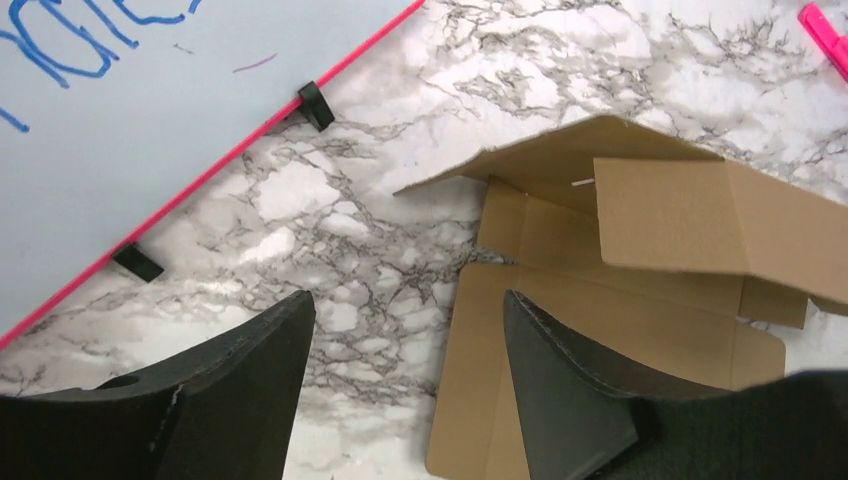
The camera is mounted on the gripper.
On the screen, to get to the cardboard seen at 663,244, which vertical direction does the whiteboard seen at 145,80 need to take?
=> Down
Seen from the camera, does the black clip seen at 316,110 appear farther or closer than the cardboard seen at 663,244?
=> Farther
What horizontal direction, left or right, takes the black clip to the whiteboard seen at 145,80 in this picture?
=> Left
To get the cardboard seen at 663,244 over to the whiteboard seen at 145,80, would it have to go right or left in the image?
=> Left
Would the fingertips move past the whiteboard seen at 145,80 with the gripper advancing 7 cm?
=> No
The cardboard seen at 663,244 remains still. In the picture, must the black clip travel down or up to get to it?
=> Down
